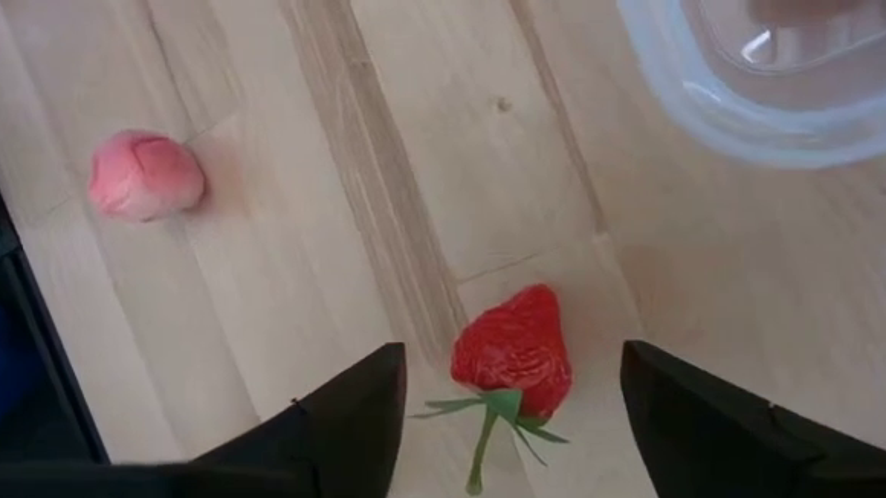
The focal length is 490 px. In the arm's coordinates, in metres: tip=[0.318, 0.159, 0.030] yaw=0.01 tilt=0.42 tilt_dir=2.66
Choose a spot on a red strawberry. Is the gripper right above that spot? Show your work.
Red strawberry: at (512, 355)
Where the gripper would land: (523, 348)
Offset right in the image ≈ -0.002 m
Offset up in the image ≈ -0.002 m
Image right, in the arm's axes = (cos(yaw), sin(yaw)) = (cos(0.01), sin(0.01)) = (1.000, 0.010)
Image up, in the arm's axes = (-sin(yaw), cos(yaw)) = (-0.010, 1.000)
Move = offset right × image right + offset up × image up = -0.002 × (1.000, 0.010) + (-0.002) × (-0.010, 1.000) = (-0.002, -0.002) m
New position = tip + move = (0.318, 0.159) + (-0.002, -0.002) = (0.316, 0.157) m
Length of the move = √((-0.002)² + (-0.002)²) = 0.003 m
Lined up (within 0.02 m)? 0.003 < 0.02, so yes
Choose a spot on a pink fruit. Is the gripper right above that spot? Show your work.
Pink fruit: at (144, 173)
Where the gripper would land: (523, 348)
Offset right in the image ≈ -0.120 m
Offset up in the image ≈ 0.042 m
Image right, in the arm's axes = (cos(yaw), sin(yaw)) = (cos(0.01), sin(0.01)) = (1.000, 0.010)
Image up, in the arm's axes = (-sin(yaw), cos(yaw)) = (-0.010, 1.000)
Move = offset right × image right + offset up × image up = -0.120 × (1.000, 0.010) + 0.042 × (-0.010, 1.000) = (-0.120, 0.041) m
New position = tip + move = (0.318, 0.159) + (-0.120, 0.041) = (0.198, 0.200) m
Length of the move = √((-0.120)² + 0.041²) = 0.127 m
Lined up (within 0.02 m)? 0.127 ≥ 0.02, so no
